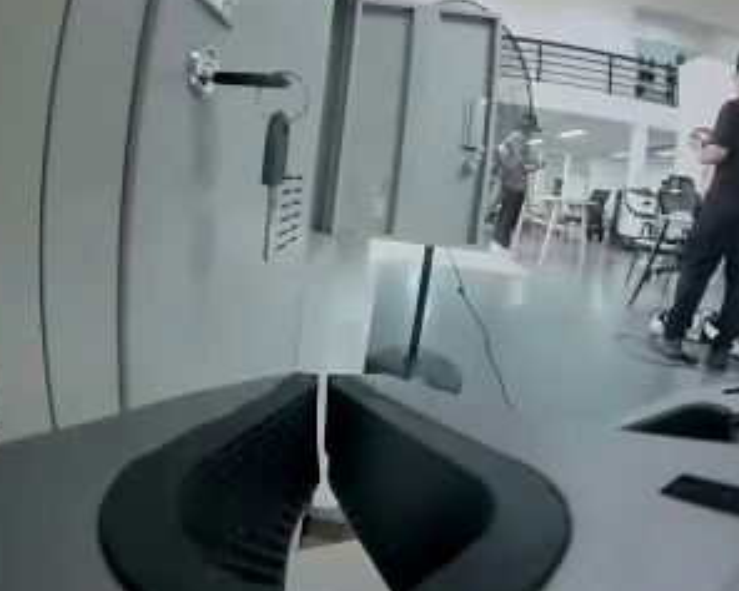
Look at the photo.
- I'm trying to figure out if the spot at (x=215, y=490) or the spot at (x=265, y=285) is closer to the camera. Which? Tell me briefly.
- The spot at (x=215, y=490) is nearer the lens.
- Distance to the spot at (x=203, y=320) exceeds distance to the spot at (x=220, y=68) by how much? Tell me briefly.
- The spot at (x=203, y=320) sits 4.1 centimetres further back.
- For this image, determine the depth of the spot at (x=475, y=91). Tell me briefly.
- Roughly 56.6 centimetres.
